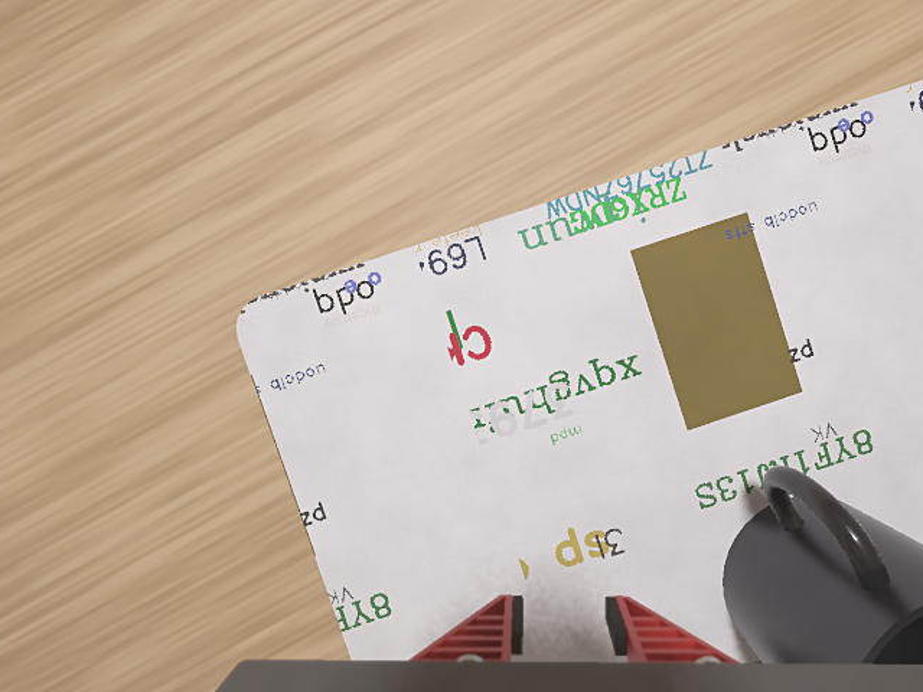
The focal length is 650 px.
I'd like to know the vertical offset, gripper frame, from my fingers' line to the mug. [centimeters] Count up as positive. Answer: -3.6
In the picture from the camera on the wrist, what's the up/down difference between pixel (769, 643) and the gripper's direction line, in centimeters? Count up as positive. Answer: -6.8
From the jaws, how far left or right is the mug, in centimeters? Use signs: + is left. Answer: -10.4
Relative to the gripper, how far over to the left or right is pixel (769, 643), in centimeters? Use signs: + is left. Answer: -9.2
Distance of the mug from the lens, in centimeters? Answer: 22.0
